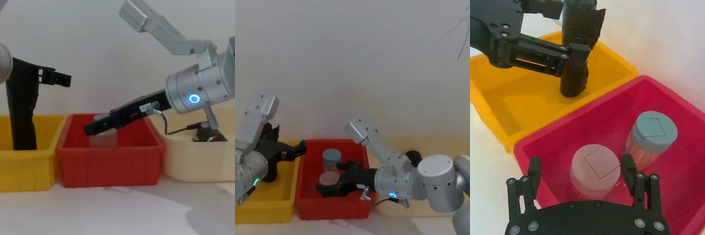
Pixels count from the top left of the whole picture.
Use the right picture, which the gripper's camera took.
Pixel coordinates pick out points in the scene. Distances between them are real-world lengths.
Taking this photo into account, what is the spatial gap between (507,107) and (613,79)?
200mm

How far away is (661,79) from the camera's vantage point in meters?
0.372

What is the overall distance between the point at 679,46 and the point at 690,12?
5.2cm

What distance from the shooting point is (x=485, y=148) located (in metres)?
0.281

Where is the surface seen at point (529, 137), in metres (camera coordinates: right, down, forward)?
(-0.069, 0.024, 0.223)

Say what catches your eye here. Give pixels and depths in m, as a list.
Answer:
- pale-lidded jar (595, 170): 0.195 m

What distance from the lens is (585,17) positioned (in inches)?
9.54

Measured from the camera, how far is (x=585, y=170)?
0.194 meters

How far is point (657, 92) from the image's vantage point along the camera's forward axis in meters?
0.317

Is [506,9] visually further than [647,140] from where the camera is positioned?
No

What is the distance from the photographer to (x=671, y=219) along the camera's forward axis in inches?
10.09

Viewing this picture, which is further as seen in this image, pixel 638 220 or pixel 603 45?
pixel 603 45

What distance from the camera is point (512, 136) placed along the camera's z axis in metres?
0.223

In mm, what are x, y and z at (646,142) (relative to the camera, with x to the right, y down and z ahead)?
(69, 30, 232)

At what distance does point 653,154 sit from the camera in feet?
0.808

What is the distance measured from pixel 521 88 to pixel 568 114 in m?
0.159

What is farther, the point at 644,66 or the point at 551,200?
the point at 644,66
